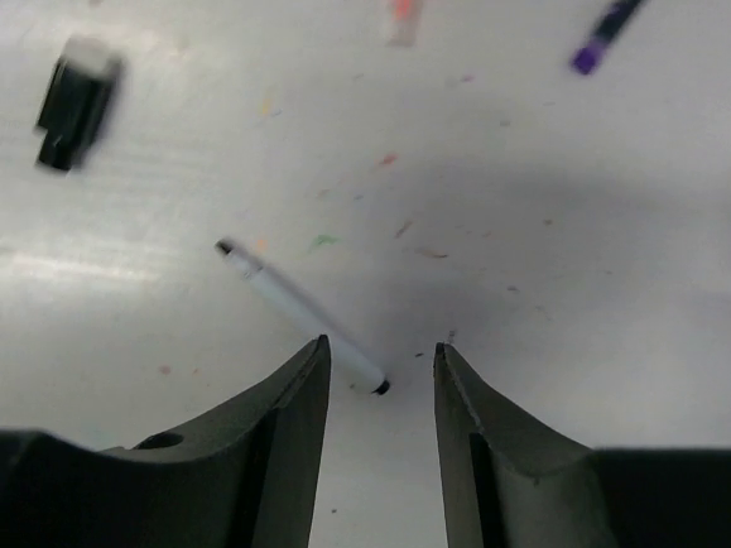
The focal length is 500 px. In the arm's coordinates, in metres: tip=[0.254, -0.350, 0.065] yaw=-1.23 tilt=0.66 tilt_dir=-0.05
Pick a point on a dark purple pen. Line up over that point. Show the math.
Dark purple pen: at (587, 57)
Spot straight below the gripper: (350, 302)
Gap right in the picture ≈ 0.091 m
Gap up in the picture ≈ 0.094 m
Picture right, in the arm's axes = (cos(yaw), sin(yaw)) = (cos(-1.23), sin(-1.23)) = (0.334, -0.942)
Picture up, in the arm's axes = (-sin(yaw), cos(yaw)) = (0.942, 0.334)
Move = gap right · picture right + gap up · picture up = 0.091 · (0.334, -0.942) + 0.094 · (0.942, 0.334) = (0.119, -0.054) m
Goal = tip + move = (0.254, -0.350) + (0.119, -0.054) = (0.373, -0.404) m
Length of the move = √(0.119² + (-0.054)²) = 0.131 m
Lined up to begin with (within 0.02 m)? 0.131 ≥ 0.02, so no
